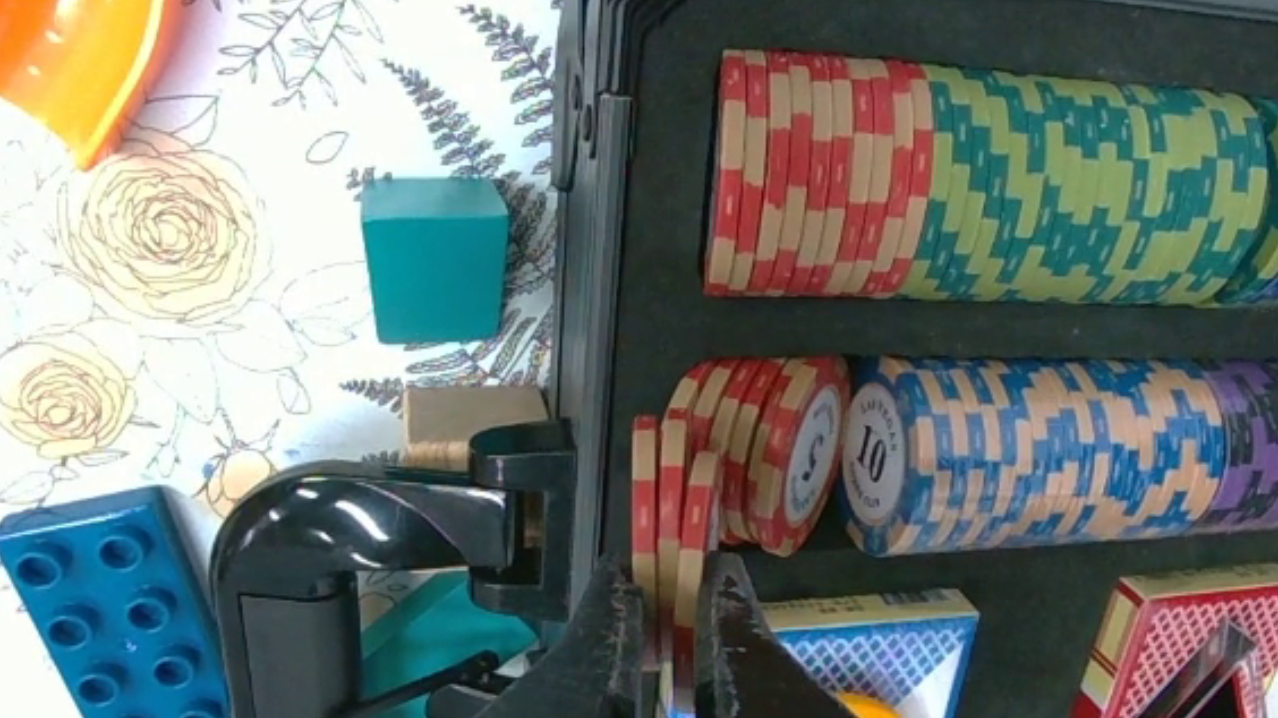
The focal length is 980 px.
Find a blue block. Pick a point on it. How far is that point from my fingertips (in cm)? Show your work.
Where the fingertips would meet: pixel (670, 573), depth ≈ 14.9 cm
Blue block: pixel (429, 216), depth ≈ 16.8 cm
Forward = object depth - fingertip depth = 16.8 - 14.9 = 1.9 cm
Right of the fingertips ≈ -4.1 cm
Down from the fingertips ≈ -5.9 cm
Distance = √(forward² + right² + down²) = √(1.9² + (-4.1)² + (-5.9)²) = 7.4 cm
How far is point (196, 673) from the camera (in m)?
0.222
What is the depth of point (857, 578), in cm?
20.1
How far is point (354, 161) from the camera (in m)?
0.192
